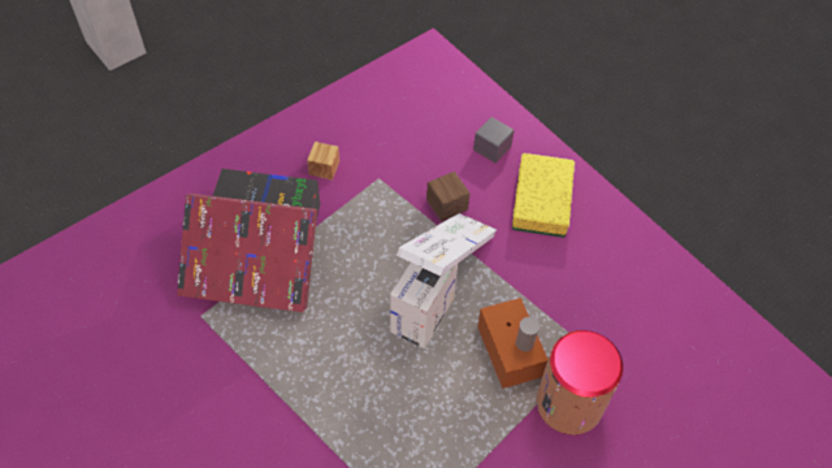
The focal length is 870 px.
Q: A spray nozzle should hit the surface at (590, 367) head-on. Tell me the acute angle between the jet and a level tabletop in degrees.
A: about 90°
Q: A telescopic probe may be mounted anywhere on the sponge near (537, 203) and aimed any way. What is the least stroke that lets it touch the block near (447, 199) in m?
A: about 0.06m
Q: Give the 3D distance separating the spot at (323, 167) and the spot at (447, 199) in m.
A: about 0.17m
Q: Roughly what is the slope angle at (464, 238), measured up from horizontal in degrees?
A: about 40°
